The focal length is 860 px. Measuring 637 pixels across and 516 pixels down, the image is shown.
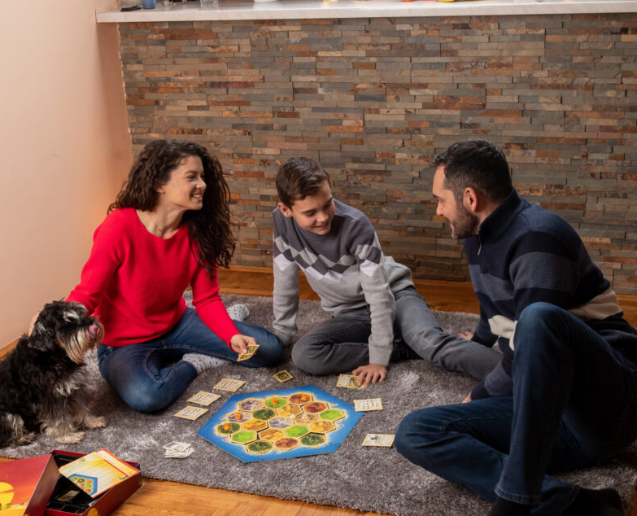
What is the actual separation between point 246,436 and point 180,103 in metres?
2.05

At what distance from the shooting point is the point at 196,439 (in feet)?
9.25

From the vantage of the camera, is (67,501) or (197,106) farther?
(197,106)

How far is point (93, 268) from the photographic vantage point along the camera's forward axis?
302 cm

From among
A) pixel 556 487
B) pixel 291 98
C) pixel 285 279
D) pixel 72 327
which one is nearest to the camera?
pixel 556 487

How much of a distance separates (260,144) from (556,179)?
1.42 metres

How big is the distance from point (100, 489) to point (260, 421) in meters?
0.62

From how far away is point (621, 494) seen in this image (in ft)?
7.75

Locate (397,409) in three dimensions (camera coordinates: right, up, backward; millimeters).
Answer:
(267, -513, -2912)

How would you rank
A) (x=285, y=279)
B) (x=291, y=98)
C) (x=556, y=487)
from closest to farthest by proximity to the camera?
(x=556, y=487)
(x=285, y=279)
(x=291, y=98)

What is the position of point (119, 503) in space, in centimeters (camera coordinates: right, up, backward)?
(-57, -71, -251)

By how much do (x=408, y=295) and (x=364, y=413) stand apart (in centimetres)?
64

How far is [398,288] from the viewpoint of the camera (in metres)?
3.41

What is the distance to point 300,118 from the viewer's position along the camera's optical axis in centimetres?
410

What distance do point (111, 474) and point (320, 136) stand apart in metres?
2.08

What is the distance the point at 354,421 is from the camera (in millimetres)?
2844

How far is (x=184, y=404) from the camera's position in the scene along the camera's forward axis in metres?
3.06

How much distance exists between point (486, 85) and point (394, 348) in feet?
4.19

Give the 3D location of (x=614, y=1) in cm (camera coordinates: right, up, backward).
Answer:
(120, 104, -348)

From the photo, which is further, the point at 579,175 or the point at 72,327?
the point at 579,175

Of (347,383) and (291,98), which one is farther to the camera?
(291,98)

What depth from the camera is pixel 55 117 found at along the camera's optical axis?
3.95 m

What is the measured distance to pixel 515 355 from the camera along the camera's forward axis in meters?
2.02
